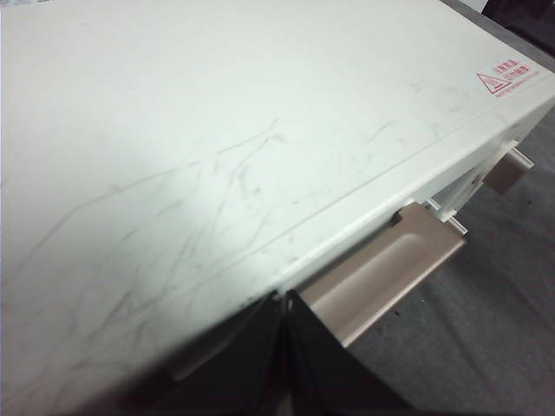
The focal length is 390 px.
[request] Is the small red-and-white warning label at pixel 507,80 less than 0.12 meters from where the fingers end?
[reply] no
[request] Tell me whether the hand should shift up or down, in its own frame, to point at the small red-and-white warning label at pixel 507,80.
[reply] up
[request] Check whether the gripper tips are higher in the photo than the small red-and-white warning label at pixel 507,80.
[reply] no
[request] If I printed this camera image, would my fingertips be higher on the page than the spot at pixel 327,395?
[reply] yes
